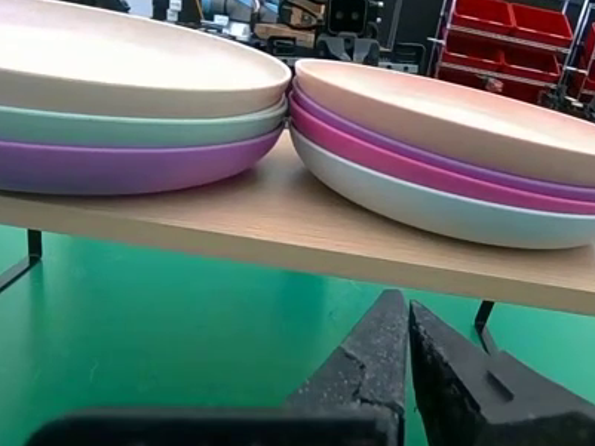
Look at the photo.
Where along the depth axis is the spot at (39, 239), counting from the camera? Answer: 0.448 m
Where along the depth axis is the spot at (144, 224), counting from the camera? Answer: 0.184 m
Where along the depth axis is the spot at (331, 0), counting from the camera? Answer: 0.541 m
